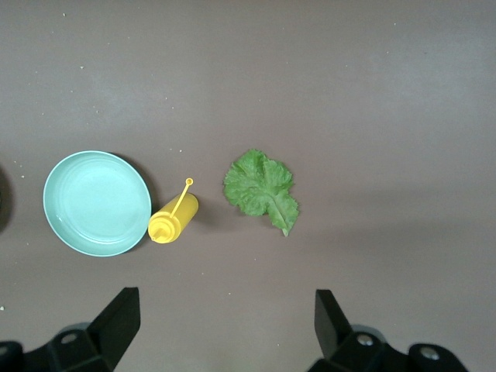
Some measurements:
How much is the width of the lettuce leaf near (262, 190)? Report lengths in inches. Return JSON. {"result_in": 5.7}
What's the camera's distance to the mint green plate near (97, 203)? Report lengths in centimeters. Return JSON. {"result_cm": 56.2}
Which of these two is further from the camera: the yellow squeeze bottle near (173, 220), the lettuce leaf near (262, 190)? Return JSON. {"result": "lettuce leaf"}
